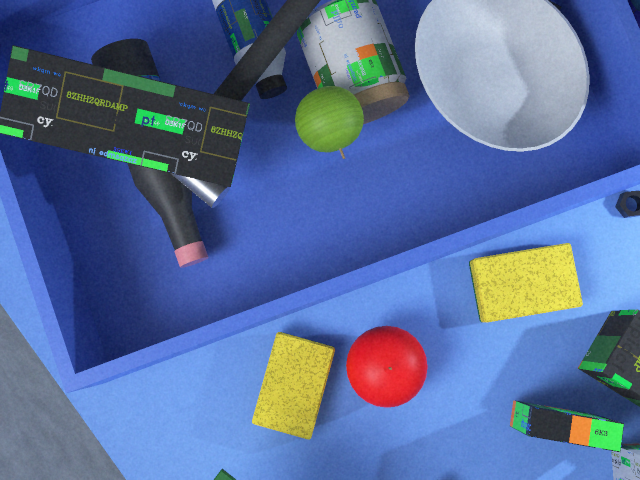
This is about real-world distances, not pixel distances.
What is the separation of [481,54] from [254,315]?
13.57 inches

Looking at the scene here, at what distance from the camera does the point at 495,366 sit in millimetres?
828

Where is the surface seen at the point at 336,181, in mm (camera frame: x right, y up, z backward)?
(17, 61, -846)

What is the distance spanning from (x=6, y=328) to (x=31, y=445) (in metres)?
0.345

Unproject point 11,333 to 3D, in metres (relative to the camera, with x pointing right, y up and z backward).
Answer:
(-0.614, -0.186, -1.604)

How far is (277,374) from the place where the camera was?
2.628 ft

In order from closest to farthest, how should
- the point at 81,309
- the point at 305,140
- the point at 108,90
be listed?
the point at 108,90
the point at 305,140
the point at 81,309

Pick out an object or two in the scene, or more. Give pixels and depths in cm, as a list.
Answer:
- sponge (293, 385): 80.0 cm
- nut (623, 206): 83.2 cm

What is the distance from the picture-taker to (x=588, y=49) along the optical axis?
0.829 meters

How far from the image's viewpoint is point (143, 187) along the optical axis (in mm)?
797

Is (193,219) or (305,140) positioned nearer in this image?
(305,140)

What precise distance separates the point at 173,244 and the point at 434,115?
0.304 meters

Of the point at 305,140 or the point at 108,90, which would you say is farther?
the point at 305,140

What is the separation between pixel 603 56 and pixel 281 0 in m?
0.338

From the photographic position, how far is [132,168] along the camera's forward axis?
2.624 ft

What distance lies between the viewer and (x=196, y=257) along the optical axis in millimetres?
793

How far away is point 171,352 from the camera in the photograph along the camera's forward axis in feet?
2.333

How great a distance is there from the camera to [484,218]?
84.1 cm
